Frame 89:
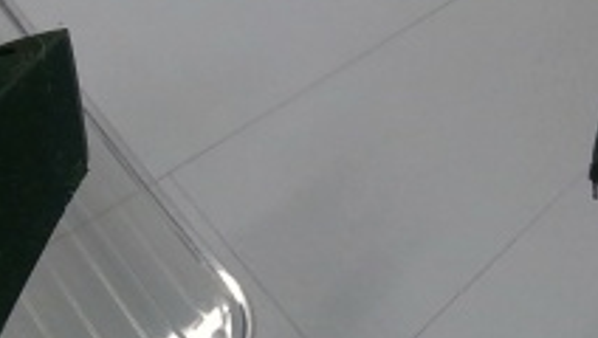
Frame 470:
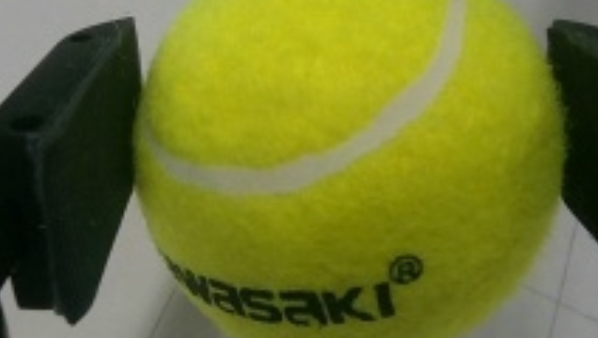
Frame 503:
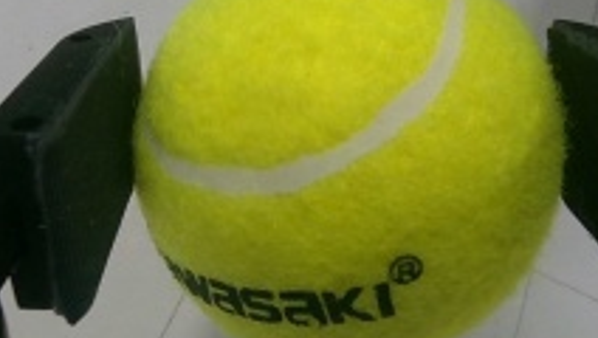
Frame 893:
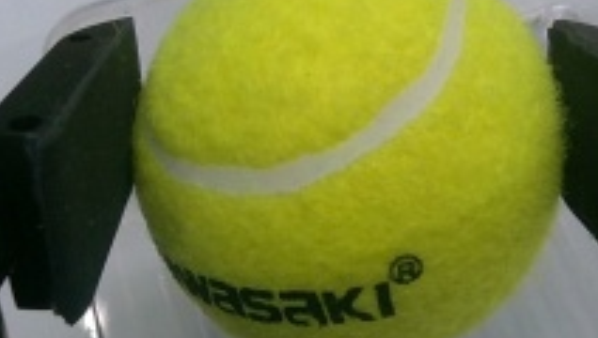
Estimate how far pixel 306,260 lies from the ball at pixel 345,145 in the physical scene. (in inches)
0.5 inches.
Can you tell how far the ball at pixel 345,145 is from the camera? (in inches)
2.5 inches.
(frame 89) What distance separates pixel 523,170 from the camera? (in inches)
8.8 inches.
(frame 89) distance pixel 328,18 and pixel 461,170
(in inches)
3.4 inches.
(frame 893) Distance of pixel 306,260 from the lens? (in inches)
2.7 inches.
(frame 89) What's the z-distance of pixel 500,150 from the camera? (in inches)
9.0 inches.
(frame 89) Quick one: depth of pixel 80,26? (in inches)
9.3 inches.
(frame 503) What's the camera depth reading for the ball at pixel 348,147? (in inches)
2.5 inches.
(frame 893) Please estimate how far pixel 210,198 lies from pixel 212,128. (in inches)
0.3 inches.
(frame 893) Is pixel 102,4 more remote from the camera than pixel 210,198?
Yes.
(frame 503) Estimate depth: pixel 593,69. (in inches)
3.4 inches.
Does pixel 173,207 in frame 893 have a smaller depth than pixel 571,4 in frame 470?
Yes.
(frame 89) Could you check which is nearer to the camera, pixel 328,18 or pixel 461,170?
Pixel 461,170.
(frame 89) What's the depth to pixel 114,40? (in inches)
9.2 inches.
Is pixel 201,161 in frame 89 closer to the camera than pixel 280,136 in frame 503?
No.
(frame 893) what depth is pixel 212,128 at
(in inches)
2.7 inches.
